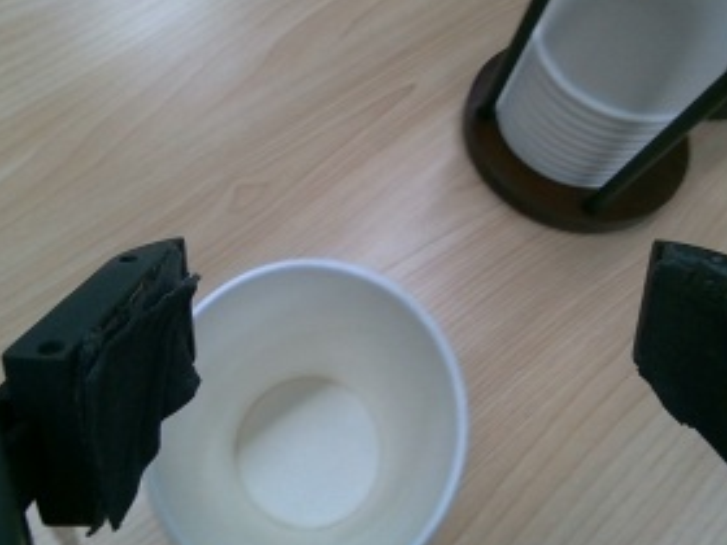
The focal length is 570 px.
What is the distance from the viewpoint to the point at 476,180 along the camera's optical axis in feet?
0.861

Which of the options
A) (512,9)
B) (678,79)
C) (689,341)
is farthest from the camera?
(512,9)

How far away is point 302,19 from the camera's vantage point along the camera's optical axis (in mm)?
293

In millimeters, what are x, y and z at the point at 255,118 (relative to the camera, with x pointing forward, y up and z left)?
(267, 74, 51)

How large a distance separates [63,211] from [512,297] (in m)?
0.196

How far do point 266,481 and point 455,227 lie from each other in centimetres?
13.1

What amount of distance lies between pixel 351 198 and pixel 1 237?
149mm

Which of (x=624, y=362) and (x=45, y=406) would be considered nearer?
(x=45, y=406)

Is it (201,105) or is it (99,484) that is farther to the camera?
(201,105)

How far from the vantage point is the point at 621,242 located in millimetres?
255

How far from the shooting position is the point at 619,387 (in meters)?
0.229

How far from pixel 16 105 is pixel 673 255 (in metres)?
0.282

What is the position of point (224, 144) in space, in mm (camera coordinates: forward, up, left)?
(260, 60, 64)

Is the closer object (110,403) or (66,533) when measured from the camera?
(110,403)

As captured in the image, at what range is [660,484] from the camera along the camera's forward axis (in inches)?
8.49

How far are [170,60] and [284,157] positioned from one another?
8.0 cm

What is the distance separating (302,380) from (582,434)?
11.1 cm

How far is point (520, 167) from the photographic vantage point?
25.2cm

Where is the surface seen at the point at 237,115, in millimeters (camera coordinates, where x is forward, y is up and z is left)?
(266, 75, 60)

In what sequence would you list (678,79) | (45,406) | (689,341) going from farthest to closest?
(678,79) > (689,341) > (45,406)

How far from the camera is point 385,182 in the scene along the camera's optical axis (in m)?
0.258

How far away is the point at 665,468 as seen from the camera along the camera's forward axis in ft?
0.714

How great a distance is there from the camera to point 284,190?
0.253 m
